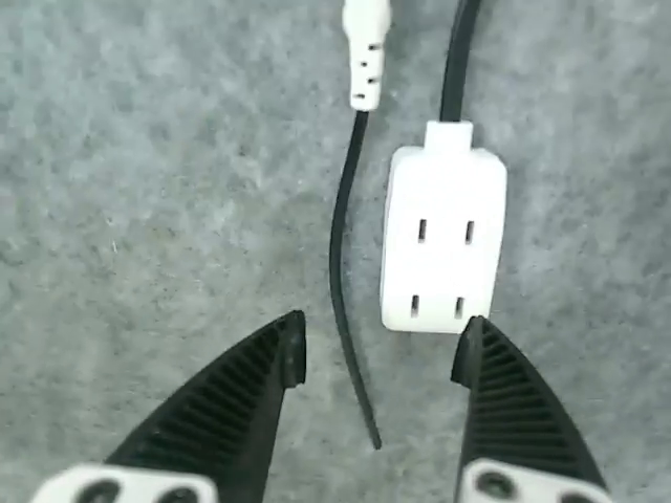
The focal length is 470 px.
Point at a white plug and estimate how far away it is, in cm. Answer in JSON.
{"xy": [446, 193], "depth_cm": 13.7}
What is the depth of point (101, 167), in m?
0.144
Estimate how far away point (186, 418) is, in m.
0.090
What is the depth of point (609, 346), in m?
0.170
